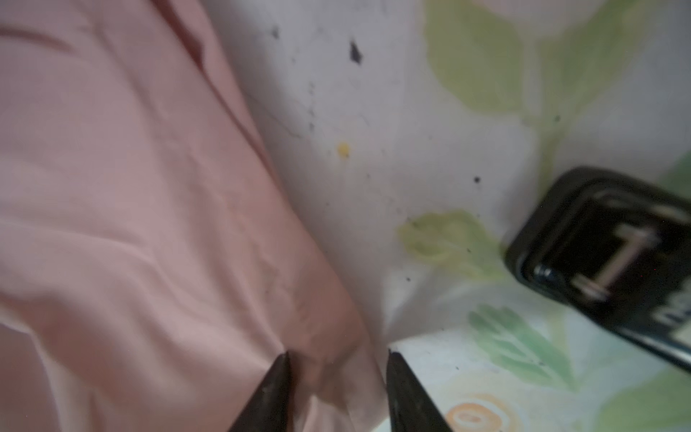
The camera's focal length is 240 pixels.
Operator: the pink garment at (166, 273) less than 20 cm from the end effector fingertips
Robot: yes
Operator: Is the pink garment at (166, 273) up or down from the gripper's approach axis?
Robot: up
